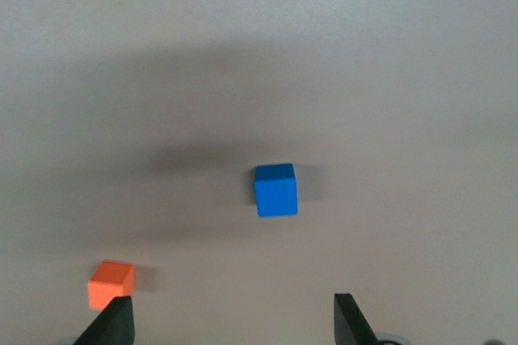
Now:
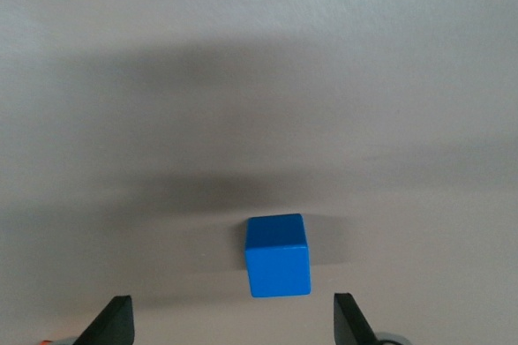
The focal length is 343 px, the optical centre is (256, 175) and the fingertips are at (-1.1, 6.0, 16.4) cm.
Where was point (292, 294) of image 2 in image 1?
[286, 213]
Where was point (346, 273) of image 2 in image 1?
[325, 207]
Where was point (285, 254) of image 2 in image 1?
[281, 184]
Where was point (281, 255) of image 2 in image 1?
[278, 185]
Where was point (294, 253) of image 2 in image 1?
[287, 184]
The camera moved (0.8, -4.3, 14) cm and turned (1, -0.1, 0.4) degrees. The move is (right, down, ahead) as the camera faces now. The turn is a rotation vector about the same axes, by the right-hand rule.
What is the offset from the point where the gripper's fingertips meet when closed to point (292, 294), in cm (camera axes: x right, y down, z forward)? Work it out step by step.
Same point in image 1: (286, 213)
Lens distortion: small
Without the rotation = (286, 213) rotated by (-1, 0.1, -0.4) degrees = (287, 219)
Shift in y = 219 - 294 = -75 px
Pixels from centre = 219 - 175 = 44 px
Depth = (focal length * move down - pixels from centre * move ahead) / shift = (343 * (-4.3) - 44 * 14) / (-75) = (-1474.9 - 616) / (-75) = -2090.9 / (-75) = 27.9 cm
Right of the camera = (x - centre x) * depth / focal length = (292 - 256) * 27.9 / 343 = 2.9 cm
Down from the camera = (y - centre y) * depth / focal length = (294 - 175) * 27.9 / 343 = 9.7 cm
From the fingertips = (right, down, depth) - fingertips = (2.9, 9.7, 27.9) - (-1.1, 6.0, 16.4) = (4.0, 3.7, 11.5) cm
Between the fingers? no
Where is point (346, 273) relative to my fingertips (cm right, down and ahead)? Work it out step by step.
Same point in image 1: (325, 207)
Lens distortion: small
Without the rotation = (325, 207) rotated by (-1, 0.1, -0.4) degrees = (326, 213)
Shift in y = 213 - 273 = -60 px
Pixels from centre = 213 - 175 = 38 px
Depth = (focal length * move down - pixels from centre * move ahead) / shift = (343 * (-4.3) - 38 * 14) / (-60) = (-1474.9 - 532) / (-60) = -2006.9 / (-60) = 33.4 cm
Right of the camera: about 8.8 cm
Down from the camera: about 9.7 cm
From the fingertips = (right, down, depth) - fingertips = (8.8, 9.7, 33.4) - (-1.1, 6.0, 16.4) = (9.9, 3.7, 17.0) cm
Between the fingers? no
